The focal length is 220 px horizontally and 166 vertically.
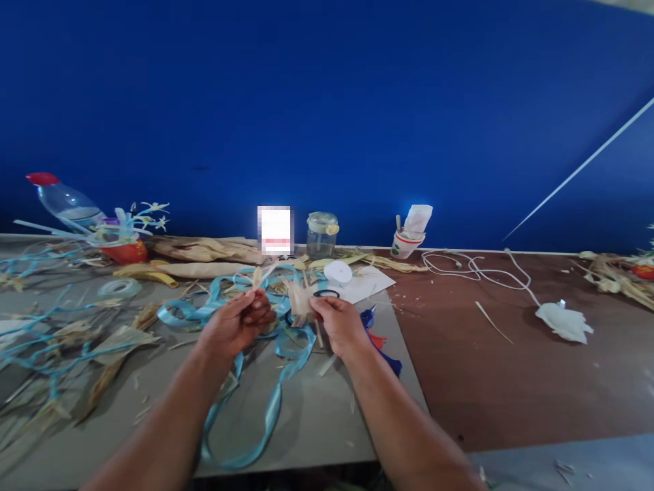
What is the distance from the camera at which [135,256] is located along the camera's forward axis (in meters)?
0.488

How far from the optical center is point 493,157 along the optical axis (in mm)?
575

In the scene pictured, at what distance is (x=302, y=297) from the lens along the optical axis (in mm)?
332

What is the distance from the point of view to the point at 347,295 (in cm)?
45.6

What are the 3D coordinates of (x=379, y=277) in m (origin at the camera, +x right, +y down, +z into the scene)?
(0.126, 0.101, 0.509)

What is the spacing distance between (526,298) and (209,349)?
64.4 centimetres

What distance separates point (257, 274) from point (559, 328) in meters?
0.604

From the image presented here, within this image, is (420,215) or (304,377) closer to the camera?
(304,377)

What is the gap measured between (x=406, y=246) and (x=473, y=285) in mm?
203

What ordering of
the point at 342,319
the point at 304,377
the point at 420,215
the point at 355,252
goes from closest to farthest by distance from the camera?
the point at 342,319
the point at 304,377
the point at 420,215
the point at 355,252

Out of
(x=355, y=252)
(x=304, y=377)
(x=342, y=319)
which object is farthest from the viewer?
(x=355, y=252)

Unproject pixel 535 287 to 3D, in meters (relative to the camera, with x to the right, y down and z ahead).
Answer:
(0.529, 0.142, 0.516)

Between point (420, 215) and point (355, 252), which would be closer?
point (420, 215)

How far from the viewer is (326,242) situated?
0.516 meters

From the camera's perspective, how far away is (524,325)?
0.418m

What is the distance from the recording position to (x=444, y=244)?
0.652 m

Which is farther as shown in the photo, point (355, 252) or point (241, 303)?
point (355, 252)

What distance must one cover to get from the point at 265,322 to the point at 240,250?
24.4cm

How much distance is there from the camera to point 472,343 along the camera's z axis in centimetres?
37.9

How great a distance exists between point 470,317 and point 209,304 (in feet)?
1.661

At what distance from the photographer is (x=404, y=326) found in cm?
40.4

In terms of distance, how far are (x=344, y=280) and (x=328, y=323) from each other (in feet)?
0.624

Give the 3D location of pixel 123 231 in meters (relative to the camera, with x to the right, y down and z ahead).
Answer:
(-0.368, -0.033, 0.421)
